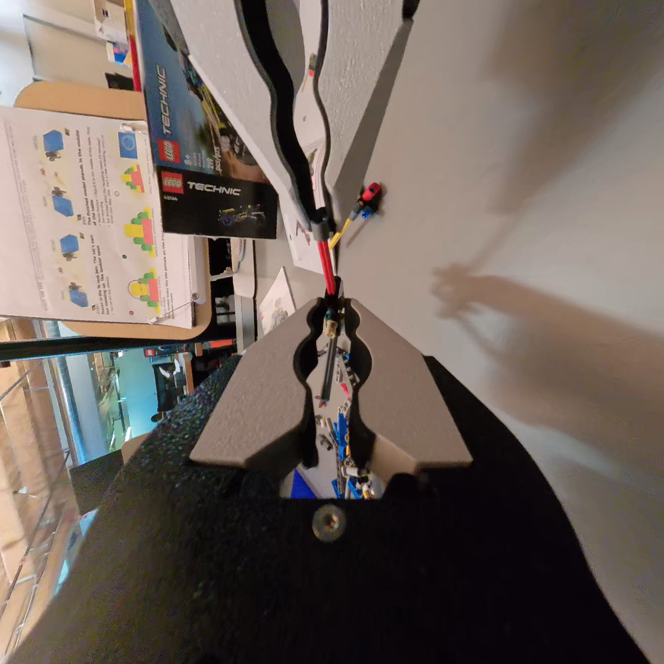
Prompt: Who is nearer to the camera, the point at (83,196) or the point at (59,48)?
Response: Pretty sure it's the point at (83,196).

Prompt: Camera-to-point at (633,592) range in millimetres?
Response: Roughly 113 mm from the viewpoint.

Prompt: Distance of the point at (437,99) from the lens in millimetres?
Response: The depth is 165 mm.

